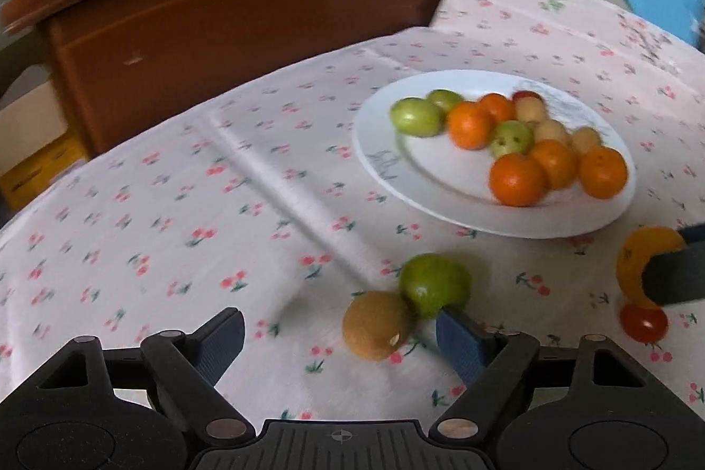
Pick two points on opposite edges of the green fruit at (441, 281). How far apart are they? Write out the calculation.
Physical size ≈ 3.1 cm
Endpoints: (400, 293), (469, 274)
Apparent size = sqrt((469 - 400)^2 + (293 - 274)^2) = 72 px
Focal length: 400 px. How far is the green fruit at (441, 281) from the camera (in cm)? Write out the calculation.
Depth = focal length * physical size / apparent size = 400 * 3.1 / 72 = 17.2 cm
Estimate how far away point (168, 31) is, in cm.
28.6
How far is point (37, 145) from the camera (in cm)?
35.2
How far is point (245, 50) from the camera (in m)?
0.34
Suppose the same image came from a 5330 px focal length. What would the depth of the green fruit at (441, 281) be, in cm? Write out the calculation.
Depth = focal length * physical size / apparent size = 5330 * 3.1 / 72 = 229.5 cm
